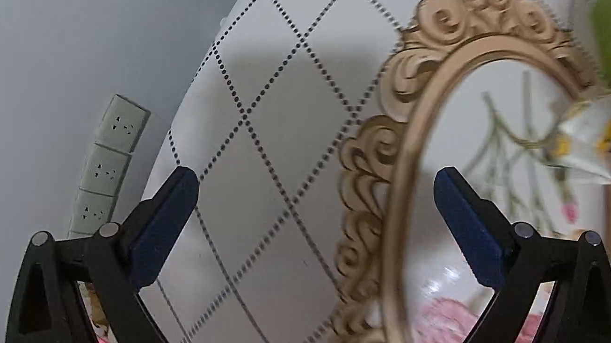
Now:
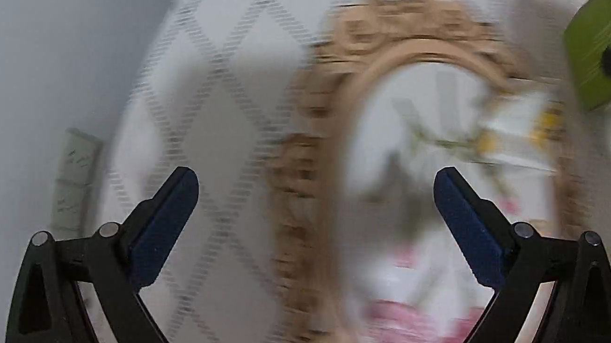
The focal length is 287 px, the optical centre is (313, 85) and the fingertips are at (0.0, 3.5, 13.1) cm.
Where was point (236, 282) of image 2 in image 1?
[291, 266]
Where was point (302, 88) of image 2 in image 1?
[386, 71]
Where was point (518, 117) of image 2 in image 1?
[586, 124]
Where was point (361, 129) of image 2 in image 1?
[441, 119]
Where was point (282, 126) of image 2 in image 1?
[363, 107]
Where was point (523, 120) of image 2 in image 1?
[590, 128]
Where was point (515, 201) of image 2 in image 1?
[575, 208]
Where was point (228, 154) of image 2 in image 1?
[302, 131]
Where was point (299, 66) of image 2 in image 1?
[382, 49]
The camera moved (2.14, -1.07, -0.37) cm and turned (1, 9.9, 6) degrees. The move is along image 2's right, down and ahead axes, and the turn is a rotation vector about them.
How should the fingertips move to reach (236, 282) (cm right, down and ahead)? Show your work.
Same point in image 1: (291, 266)
Lens distortion: too large to triangulate
Estimated depth ≈ 14.0 cm
Right of the camera ≈ -4.7 cm
Down from the camera ≈ 12.0 cm
From the fingertips = (right, down, depth) − fingertips = (-4.7, 12.0, 14.0) − (0.0, 3.5, 13.1) = (-4.7, 8.5, 0.9) cm
Would the fingertips close on that exact spot? no
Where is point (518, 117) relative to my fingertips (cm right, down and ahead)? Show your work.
Same point in image 1: (586, 124)
Lens distortion: too large to triangulate
Estimated depth ≈ 15.3 cm
Right of the camera ≈ 13.4 cm
Down from the camera ≈ 2.1 cm
From the fingertips = (right, down, depth) − fingertips = (13.4, 2.1, 15.3) − (0.0, 3.5, 13.1) = (13.4, -1.4, 2.2) cm
Would the fingertips close on that exact spot? no
